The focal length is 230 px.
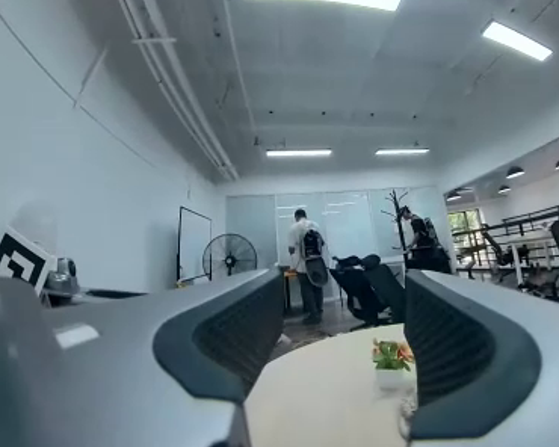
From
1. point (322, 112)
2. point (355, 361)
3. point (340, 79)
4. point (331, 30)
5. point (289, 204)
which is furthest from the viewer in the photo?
point (289, 204)

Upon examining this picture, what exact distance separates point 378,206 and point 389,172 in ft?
3.045

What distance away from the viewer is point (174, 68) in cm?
183.7

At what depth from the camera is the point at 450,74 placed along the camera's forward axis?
2.546m

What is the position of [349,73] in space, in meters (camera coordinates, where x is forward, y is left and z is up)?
(2.916, -1.009, 2.324)

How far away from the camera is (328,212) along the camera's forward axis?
16.852 feet

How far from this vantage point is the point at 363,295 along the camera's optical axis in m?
2.516

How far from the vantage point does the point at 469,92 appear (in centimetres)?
279.1

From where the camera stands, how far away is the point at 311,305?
3.847m

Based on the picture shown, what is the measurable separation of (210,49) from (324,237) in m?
4.143

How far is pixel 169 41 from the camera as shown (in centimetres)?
145.5

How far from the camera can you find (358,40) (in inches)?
88.11

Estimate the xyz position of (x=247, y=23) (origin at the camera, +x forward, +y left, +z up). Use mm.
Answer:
(2158, 554, 2345)

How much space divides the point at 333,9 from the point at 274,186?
12.498 feet

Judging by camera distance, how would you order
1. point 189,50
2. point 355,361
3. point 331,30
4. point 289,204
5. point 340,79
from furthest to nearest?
point 289,204 → point 340,79 → point 189,50 → point 331,30 → point 355,361

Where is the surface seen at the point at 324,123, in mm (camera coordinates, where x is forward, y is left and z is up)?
(4270, -848, 2024)

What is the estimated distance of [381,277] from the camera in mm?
2235

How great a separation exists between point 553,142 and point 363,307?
401.4 cm

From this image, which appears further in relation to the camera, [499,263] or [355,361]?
[499,263]

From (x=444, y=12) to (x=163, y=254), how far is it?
4725 mm

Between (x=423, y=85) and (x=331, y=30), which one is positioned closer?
(x=331, y=30)

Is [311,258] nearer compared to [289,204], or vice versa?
[311,258]

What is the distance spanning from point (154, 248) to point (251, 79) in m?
2.767
